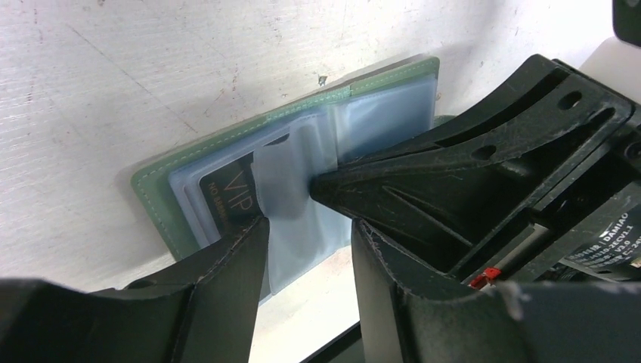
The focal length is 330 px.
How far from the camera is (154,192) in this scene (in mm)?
126

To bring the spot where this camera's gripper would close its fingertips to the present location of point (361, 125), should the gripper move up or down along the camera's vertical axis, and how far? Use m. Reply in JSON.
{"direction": "up", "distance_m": 0.048}

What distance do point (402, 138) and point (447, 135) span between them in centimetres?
4.2

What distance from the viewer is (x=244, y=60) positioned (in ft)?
0.409

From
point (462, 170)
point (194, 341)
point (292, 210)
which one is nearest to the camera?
point (194, 341)

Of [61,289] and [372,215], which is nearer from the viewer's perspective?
[61,289]

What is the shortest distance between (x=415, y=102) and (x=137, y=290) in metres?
0.165

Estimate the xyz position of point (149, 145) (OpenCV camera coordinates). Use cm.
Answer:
(-6.2, -1.5, 11.9)

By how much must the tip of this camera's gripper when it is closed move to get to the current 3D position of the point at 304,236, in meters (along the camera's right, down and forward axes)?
(-0.003, 0.011, 0.032)

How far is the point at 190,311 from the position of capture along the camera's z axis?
0.203 feet

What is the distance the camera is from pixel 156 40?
105mm

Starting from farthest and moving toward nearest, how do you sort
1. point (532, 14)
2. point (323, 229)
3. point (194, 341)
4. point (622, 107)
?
point (532, 14) → point (323, 229) → point (622, 107) → point (194, 341)

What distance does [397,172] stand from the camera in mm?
149

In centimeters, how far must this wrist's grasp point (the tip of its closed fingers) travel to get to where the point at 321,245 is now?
4.9

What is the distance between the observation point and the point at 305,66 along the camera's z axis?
0.464ft

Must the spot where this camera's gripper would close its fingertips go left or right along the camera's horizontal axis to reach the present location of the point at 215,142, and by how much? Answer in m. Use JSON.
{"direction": "left", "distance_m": 0.037}

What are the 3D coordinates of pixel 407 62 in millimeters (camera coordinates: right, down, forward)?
(48, -67, 176)

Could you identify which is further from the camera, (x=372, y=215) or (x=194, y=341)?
(x=372, y=215)

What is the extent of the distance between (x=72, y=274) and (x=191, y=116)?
7.6 cm

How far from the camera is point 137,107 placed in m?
0.111

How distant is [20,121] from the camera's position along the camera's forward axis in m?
0.095

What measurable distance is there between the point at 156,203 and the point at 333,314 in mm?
180

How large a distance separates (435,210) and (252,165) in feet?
0.284

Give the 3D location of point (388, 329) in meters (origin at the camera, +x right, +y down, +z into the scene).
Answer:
(0.014, 0.028, 0.064)

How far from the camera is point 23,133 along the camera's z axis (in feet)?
0.315

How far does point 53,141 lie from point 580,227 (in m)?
0.188

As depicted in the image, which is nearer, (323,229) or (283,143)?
(283,143)
